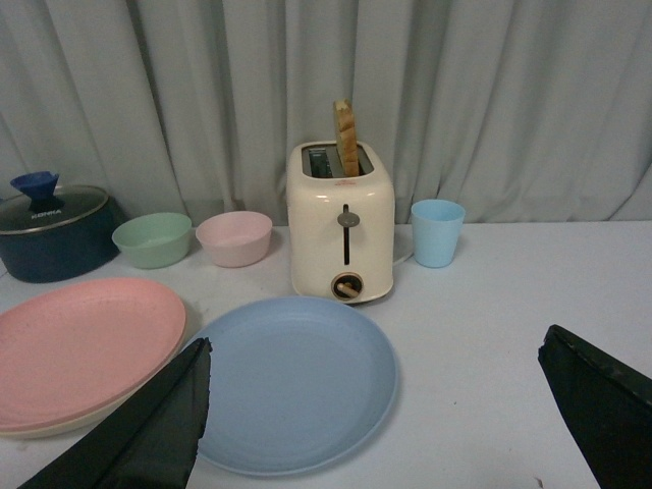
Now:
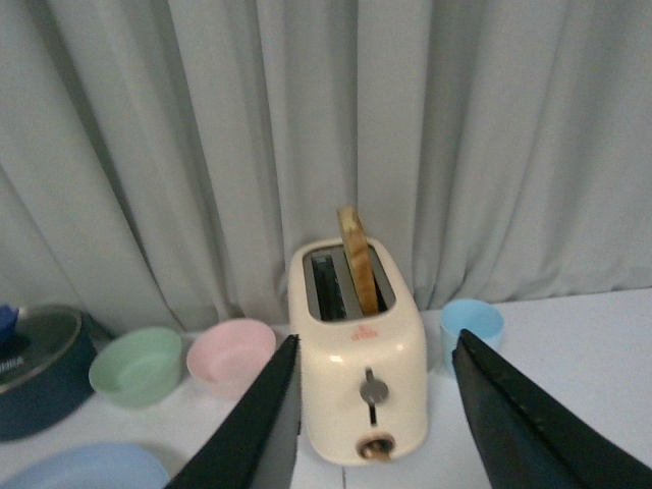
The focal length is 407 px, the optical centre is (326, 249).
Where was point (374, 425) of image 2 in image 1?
[347, 263]
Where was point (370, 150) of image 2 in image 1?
[363, 57]
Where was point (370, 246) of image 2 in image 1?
[359, 144]
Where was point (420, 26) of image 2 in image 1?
out of view
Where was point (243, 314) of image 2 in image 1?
[246, 209]
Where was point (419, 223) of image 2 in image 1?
[401, 133]
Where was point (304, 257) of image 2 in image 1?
[302, 148]
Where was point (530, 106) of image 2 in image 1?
[495, 28]
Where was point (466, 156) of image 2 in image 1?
[442, 71]
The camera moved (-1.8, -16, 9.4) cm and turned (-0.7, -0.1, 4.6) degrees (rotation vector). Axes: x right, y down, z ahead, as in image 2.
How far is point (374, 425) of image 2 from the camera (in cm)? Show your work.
In image 1: (347, 263)
Lens distortion: small
With the camera's turn undone = (347, 263) rotated by (0.7, 0.1, -4.6) degrees = (349, 256)
Disparity in y = 256 - 425 = -169 px
Pixels from centre = 256 - 249 = 7 px
Depth = (focal length * move down - pixels from centre * move ahead) / disparity = (407 * (-16) - 7 * 9.4) / (-169) = (-6512 - 65.8) / (-169) = -6577.8 / (-169) = 38.9 cm
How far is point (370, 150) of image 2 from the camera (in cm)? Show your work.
In image 1: (363, 57)
Lens distortion: small
With the camera's turn undone = (363, 57) rotated by (0.7, 0.1, -4.6) degrees = (348, 48)
Disparity in y = 48 - 150 = -102 px
Pixels from centre = 48 - 249 = -201 px
Depth = (focal length * move down - pixels from centre * move ahead) / disparity = (407 * (-16) - (-201) * 9.4) / (-102) = (-6512 - (-1889.4)) / (-102) = -4622.6 / (-102) = 45.3 cm
